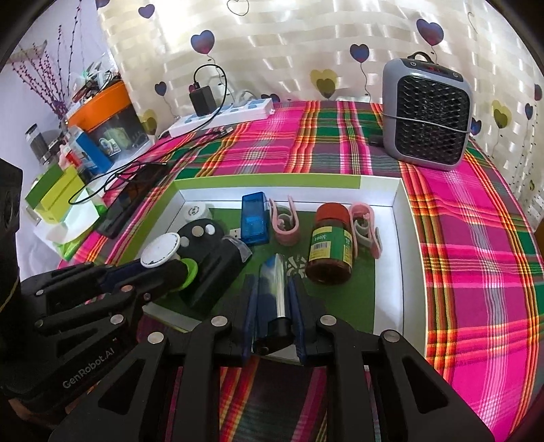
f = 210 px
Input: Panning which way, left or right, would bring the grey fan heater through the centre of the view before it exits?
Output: right
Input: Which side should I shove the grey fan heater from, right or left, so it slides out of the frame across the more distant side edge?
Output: right
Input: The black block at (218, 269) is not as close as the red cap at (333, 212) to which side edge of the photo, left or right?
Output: right
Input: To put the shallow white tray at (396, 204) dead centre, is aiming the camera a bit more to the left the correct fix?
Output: no
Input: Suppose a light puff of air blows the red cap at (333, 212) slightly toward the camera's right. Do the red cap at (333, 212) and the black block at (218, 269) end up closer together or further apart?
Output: further apart
